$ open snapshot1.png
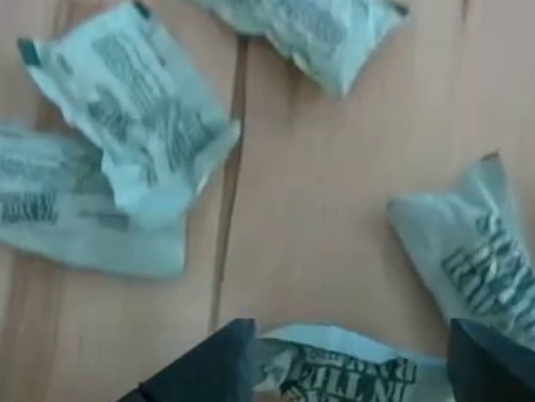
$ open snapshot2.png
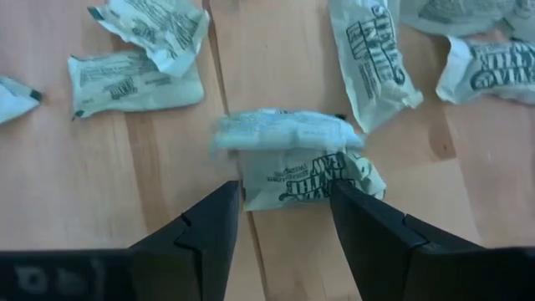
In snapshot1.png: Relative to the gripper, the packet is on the left.
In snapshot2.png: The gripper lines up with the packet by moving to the right.
